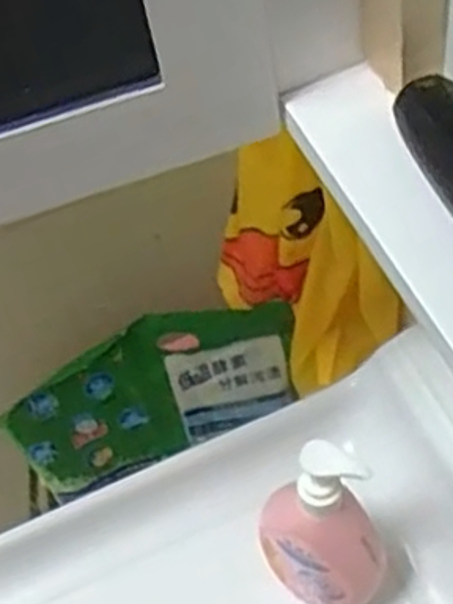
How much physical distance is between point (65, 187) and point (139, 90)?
0.191ft

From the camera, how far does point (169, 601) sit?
0.679m

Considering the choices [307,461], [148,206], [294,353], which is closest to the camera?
[307,461]

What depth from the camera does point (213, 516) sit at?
69.4cm

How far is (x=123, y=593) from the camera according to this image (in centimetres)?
68.0

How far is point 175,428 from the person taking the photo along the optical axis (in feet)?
2.728

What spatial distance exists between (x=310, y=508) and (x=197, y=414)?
0.878 ft

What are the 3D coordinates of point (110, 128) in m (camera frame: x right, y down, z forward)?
(-0.050, -0.076, 0.417)

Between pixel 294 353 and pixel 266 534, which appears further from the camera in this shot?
pixel 294 353

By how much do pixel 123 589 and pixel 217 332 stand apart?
22.0 centimetres

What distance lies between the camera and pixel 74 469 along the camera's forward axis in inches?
32.59

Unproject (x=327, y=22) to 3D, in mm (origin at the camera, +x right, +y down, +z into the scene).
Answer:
(45, -124, 419)

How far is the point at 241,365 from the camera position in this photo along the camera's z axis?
798 millimetres

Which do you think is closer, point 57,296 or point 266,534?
point 266,534

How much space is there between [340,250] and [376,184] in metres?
0.295

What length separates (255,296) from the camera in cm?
77.6

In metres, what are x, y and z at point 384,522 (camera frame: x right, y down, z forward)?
(0.120, 0.168, 0.695)

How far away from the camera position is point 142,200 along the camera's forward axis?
2.964ft

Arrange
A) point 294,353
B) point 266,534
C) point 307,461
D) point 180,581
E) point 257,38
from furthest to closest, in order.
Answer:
point 294,353 → point 180,581 → point 266,534 → point 307,461 → point 257,38

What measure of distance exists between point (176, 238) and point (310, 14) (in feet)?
1.788

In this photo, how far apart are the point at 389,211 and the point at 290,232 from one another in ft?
1.000

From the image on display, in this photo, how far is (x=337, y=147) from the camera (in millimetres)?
432

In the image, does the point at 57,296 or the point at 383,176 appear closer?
the point at 383,176
